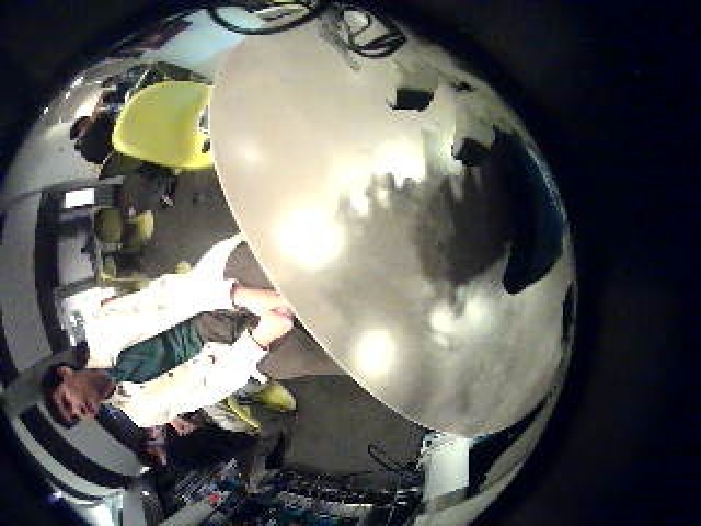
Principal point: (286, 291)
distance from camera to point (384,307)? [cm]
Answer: 11.3 centimeters
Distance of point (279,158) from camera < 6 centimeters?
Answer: nope
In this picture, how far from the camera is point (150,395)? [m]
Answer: 0.349 meters
